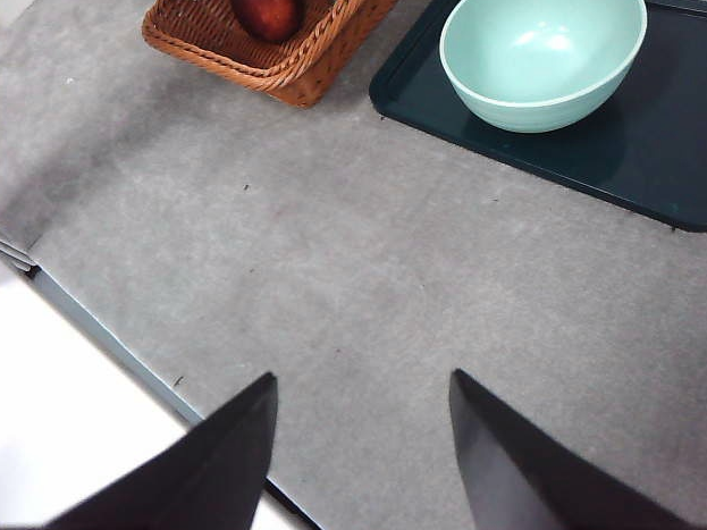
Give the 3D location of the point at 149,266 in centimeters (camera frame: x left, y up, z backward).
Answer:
(16.3, -0.1, -41.1)

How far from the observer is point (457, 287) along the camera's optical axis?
0.321 m

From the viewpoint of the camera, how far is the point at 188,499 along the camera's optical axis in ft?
0.247

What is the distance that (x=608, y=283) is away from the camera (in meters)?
0.294

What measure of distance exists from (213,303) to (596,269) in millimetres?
257

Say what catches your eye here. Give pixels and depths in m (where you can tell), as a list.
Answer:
- basket (272, 57)
- plum (268, 11): 0.429 m

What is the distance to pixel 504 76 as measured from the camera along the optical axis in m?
0.364

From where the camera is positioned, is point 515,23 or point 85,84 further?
point 85,84

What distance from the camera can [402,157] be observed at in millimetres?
377

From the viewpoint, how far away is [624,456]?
10.09 inches

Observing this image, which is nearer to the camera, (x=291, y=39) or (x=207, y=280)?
(x=207, y=280)

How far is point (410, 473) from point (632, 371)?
0.132m

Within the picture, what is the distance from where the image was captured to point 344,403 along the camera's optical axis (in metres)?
0.313

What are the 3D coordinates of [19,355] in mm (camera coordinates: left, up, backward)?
(267, -73, -415)

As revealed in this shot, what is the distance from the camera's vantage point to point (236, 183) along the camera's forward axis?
1.373ft

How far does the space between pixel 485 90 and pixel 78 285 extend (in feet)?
1.157

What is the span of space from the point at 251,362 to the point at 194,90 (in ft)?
0.921

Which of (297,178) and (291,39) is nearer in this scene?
(297,178)
